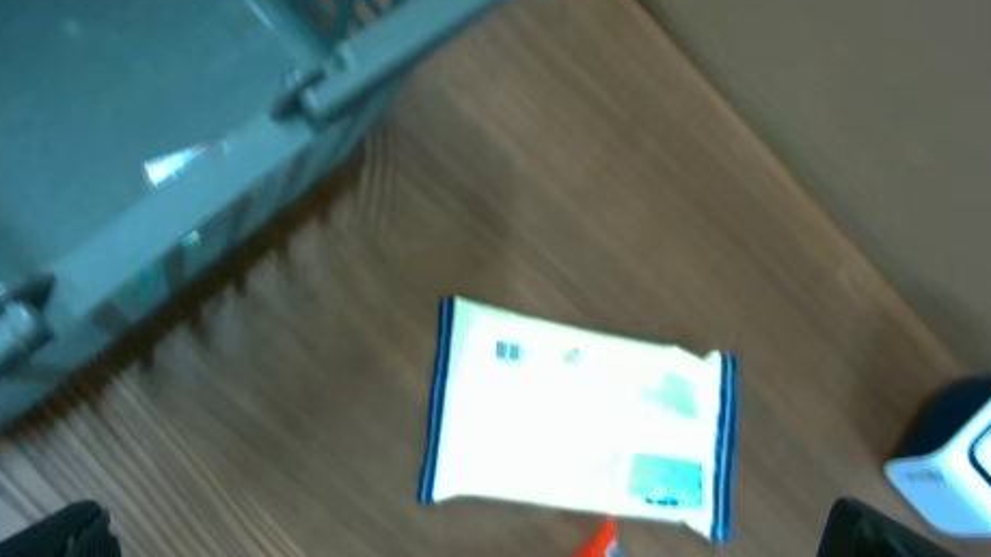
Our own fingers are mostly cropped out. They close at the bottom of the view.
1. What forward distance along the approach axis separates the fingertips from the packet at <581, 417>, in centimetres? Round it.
Approximately 33 cm
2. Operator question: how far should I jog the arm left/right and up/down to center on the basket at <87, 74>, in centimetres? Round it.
24 cm to the left; 0 cm up
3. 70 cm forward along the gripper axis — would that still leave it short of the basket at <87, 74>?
No
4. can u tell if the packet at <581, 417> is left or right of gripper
Right
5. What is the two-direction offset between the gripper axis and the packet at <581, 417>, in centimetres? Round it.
8 cm to the right; 22 cm down
